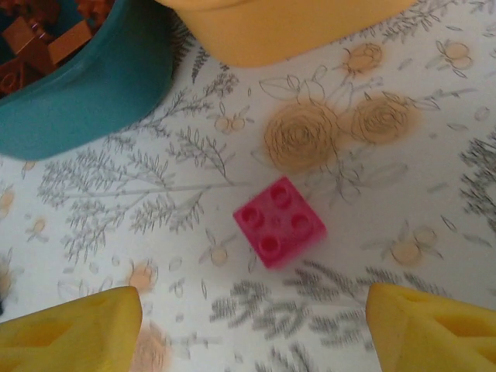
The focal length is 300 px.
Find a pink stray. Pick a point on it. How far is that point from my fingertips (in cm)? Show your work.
Where the fingertips would meet: pixel (254, 301), depth ≈ 9.3 cm
Pink stray: pixel (279, 221), depth ≈ 13.4 cm
Ahead = object depth − fingertip depth = 13.4 − 9.3 = 4.1 cm
Right of the fingertips ≈ 1.2 cm
Down from the fingertips ≈ -2.0 cm
Total distance = √(ahead² + right² + down²) = √(4.1² + 1.2² + (-2.0)²) = 4.7 cm
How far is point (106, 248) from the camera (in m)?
0.181
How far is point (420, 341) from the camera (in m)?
0.066
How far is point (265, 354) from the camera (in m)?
0.139
